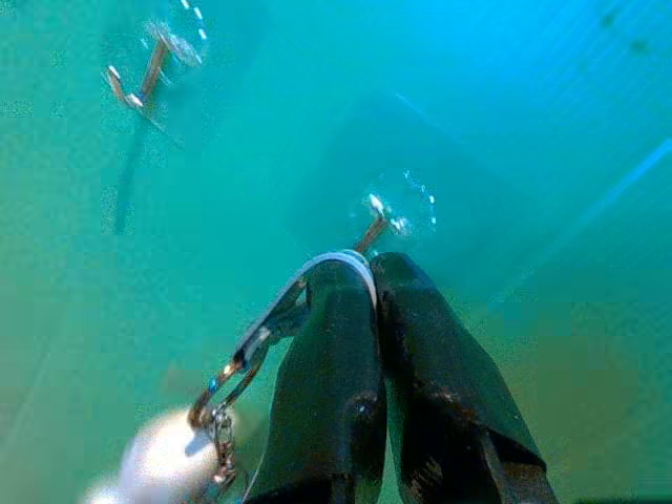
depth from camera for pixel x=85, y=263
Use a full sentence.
From the viewpoint of this photo, pixel x=85, y=263 is 18.1 centimeters away.

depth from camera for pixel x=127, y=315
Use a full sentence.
From the viewpoint of this photo, pixel x=127, y=315 is 18.0 centimeters away.

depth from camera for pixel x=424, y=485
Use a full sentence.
From the viewpoint of this photo, pixel x=424, y=485 is 6.5 centimeters away.

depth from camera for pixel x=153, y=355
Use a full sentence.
From the viewpoint of this photo, pixel x=153, y=355 is 17.8 centimeters away.

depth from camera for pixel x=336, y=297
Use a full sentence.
From the viewpoint of this photo, pixel x=336, y=297 is 7.5 centimeters away.

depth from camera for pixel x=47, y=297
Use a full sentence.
From the viewpoint of this photo, pixel x=47, y=297 is 19.7 centimeters away.

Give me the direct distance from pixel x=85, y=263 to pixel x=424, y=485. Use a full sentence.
In the real scene, pixel x=85, y=263 and pixel x=424, y=485 are separated by 17.0 centimeters, point to point.

